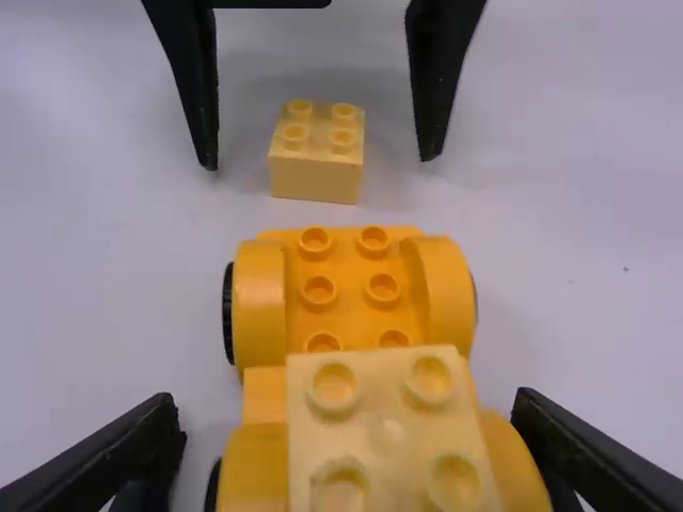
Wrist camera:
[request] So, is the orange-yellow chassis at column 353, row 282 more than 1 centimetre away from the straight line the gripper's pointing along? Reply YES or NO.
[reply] YES
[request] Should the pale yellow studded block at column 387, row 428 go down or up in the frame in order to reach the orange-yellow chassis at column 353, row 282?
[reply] Up
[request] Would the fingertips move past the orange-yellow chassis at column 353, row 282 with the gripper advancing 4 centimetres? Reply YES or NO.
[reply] YES
